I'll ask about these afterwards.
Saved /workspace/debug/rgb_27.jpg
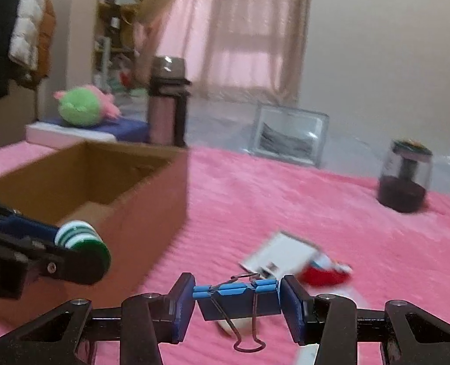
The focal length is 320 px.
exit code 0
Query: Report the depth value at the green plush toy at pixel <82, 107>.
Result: Looks like 920 mm.
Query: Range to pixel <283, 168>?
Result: Its depth is about 856 mm.
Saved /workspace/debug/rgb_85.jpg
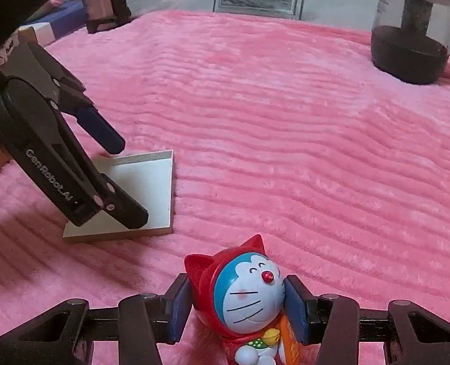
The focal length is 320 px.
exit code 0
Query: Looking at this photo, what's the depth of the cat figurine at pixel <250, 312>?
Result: It's roughly 117 mm from the lens.
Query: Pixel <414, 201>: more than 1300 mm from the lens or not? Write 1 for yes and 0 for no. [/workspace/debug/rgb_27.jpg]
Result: 0
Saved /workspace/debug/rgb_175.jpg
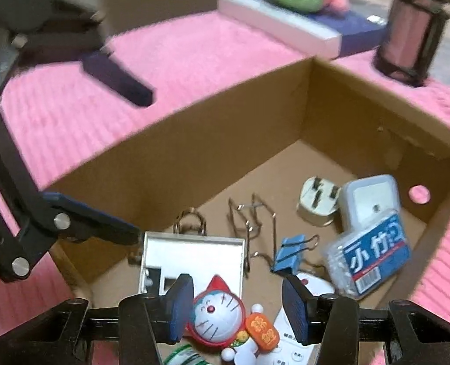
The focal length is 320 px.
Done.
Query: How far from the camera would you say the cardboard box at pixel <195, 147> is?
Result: Around 294 mm.
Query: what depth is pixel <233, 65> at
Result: It's 583 mm away.
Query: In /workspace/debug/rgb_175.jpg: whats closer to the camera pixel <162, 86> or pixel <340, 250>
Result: The closer one is pixel <340, 250>.
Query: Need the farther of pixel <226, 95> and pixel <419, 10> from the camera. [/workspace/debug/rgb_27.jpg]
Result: Probably pixel <226, 95>.
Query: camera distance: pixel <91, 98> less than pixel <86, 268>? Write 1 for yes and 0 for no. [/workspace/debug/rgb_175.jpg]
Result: 0
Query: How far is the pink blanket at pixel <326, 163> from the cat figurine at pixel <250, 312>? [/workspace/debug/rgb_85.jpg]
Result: My estimate is 181 mm.
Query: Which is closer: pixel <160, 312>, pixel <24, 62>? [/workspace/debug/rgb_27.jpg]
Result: Pixel <160, 312> is closest.
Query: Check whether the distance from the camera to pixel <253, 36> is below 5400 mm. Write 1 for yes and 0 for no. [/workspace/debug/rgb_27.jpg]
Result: 1
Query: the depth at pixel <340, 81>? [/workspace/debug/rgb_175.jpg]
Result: 332 mm from the camera.
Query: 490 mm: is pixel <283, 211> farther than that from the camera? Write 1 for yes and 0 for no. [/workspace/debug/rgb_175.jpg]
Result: 0
